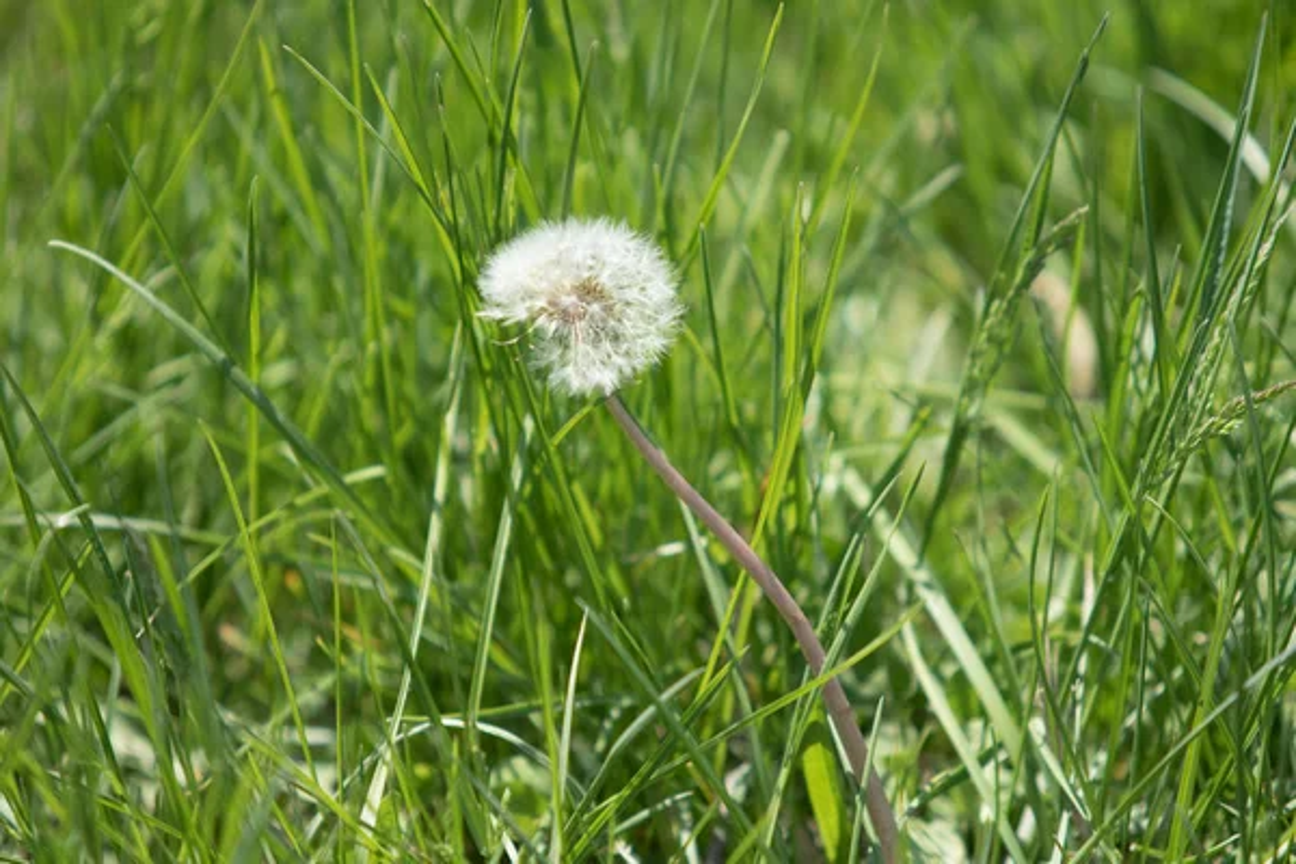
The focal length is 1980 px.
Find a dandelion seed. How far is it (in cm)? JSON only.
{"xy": [586, 301], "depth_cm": 42.5}
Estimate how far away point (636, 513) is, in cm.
56.3
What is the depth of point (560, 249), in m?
0.431
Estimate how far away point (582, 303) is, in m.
0.424
